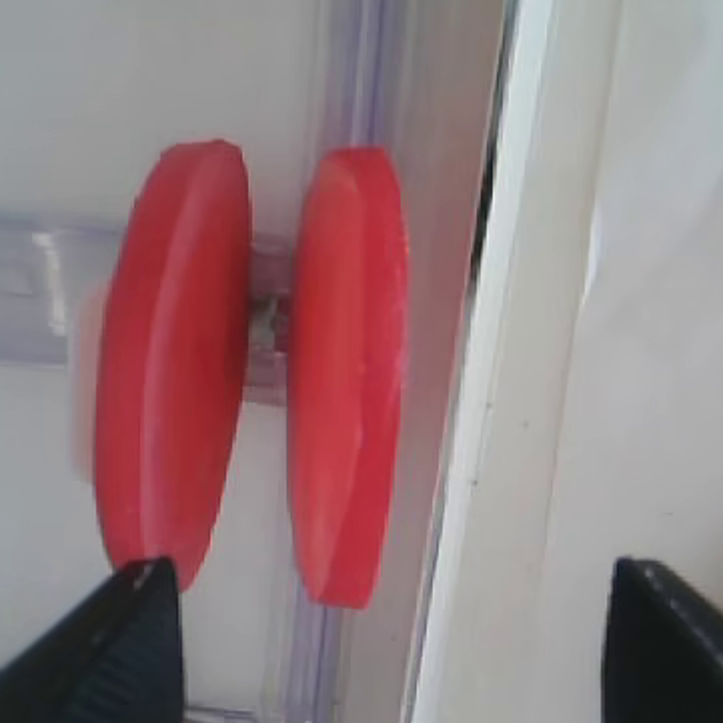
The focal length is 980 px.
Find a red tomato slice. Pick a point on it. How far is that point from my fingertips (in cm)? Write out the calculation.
Where the fingertips would meet: pixel (395, 598), depth ≈ 12.1 cm
Red tomato slice: pixel (347, 365), depth ≈ 14.2 cm
Forward = object depth - fingertip depth = 14.2 - 12.1 = 2.1 cm
Right of the fingertips ≈ -0.7 cm
Down from the fingertips ≈ -2.9 cm
Total distance = √(forward² + right² + down²) = √(2.1² + (-0.7)² + (-2.9)²) = 3.6 cm
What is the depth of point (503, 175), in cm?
20.8
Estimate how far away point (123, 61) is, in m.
0.204
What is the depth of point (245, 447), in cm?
23.4
